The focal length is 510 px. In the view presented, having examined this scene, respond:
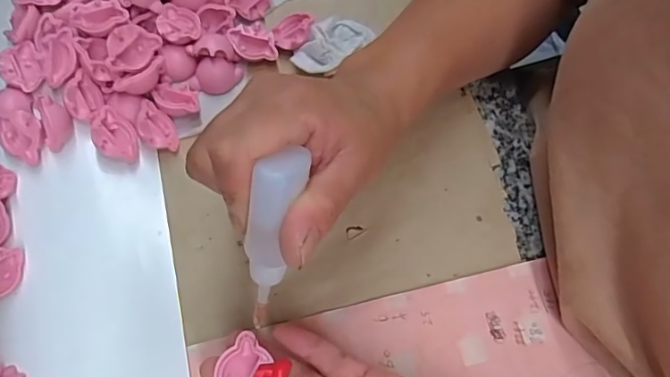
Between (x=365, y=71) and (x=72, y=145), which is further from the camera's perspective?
(x=72, y=145)

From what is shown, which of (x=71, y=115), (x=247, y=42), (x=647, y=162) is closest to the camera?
(x=647, y=162)

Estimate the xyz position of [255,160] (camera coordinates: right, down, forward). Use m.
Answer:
(-0.031, -0.011, 0.198)

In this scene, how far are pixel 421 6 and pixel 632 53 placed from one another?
125mm

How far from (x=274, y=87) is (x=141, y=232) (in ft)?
0.523

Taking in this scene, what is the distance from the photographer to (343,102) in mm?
233

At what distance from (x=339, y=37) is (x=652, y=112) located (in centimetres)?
20.3

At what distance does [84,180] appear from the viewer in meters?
0.328

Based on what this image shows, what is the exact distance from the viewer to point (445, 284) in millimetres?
325

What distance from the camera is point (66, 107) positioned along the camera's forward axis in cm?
32.1

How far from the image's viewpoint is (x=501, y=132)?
0.364m

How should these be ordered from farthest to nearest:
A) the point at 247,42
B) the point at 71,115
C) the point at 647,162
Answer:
the point at 247,42
the point at 71,115
the point at 647,162

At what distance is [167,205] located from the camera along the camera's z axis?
0.334m

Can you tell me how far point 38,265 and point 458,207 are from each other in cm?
26.7

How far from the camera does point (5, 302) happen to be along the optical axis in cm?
29.7

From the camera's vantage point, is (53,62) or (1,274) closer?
(1,274)

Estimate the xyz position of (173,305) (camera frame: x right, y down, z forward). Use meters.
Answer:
(-0.101, 0.073, 0.315)

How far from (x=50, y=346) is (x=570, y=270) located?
11.78 inches

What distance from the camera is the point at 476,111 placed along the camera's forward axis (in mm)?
367

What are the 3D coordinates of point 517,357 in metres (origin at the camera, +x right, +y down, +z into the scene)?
(0.110, 0.103, 0.314)

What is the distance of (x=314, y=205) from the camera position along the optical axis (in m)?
0.206

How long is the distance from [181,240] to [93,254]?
5.4 centimetres

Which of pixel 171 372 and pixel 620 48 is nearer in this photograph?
pixel 620 48
